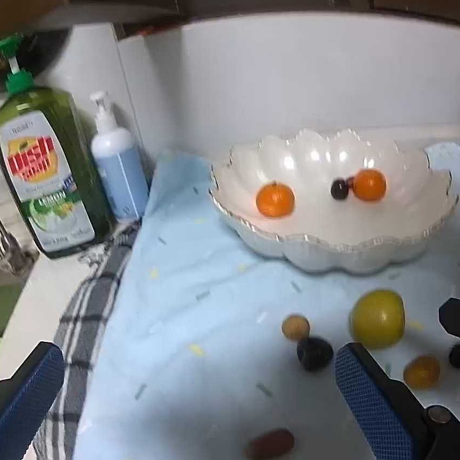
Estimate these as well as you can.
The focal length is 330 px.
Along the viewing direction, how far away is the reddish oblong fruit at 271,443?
Approximately 18.4 cm

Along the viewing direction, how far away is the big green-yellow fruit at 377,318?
Approximately 21.4 cm

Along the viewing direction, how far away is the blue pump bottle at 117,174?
Approximately 40.9 cm

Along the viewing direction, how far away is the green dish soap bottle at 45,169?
Approximately 35.2 cm

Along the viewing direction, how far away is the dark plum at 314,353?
Approximately 22.4 cm

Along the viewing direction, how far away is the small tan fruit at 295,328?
Approximately 25.1 cm

